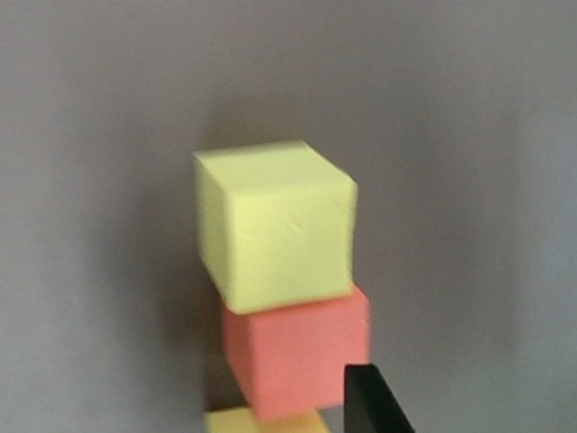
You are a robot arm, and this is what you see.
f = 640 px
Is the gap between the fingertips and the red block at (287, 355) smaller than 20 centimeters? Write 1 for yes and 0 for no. 1
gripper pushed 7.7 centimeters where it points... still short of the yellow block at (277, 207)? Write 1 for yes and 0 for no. 1
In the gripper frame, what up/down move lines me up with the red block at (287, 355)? 5.4 centimeters down
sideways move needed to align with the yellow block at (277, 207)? 4.7 centimeters right
